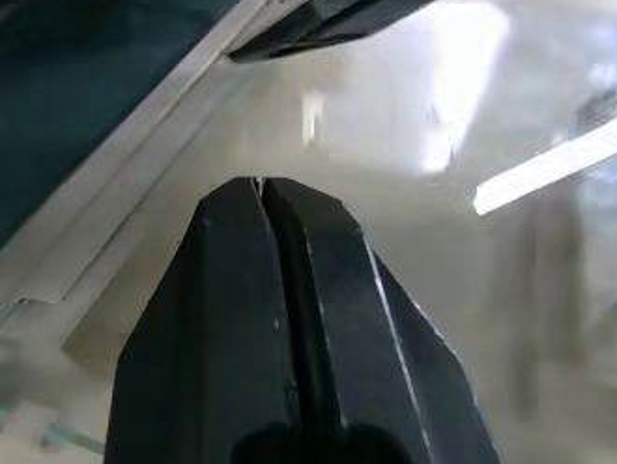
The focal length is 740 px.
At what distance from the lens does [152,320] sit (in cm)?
7.0

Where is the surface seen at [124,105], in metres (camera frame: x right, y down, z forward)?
(-0.064, -0.044, 0.248)

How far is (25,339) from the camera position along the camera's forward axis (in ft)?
0.51

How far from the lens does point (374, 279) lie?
7.5 centimetres

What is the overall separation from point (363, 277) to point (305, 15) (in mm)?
158

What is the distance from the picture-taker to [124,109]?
0.802ft

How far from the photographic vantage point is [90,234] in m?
0.18

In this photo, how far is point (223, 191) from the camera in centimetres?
8.7

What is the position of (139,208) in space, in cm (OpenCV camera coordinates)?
(-4.4, -0.6, 18.9)

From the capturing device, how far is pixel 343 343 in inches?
2.59

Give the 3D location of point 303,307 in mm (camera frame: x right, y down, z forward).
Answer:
(-1, 7, 70)

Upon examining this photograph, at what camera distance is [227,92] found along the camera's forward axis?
0.26 metres

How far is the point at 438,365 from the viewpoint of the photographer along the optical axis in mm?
69
